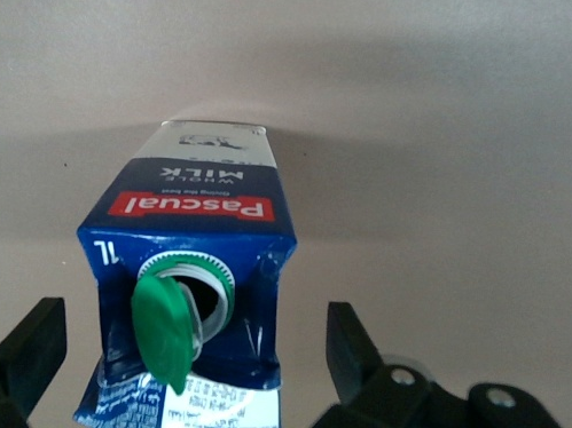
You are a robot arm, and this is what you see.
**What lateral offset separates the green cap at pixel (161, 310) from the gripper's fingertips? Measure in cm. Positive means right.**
-0.7

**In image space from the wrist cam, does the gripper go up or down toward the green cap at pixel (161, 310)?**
up

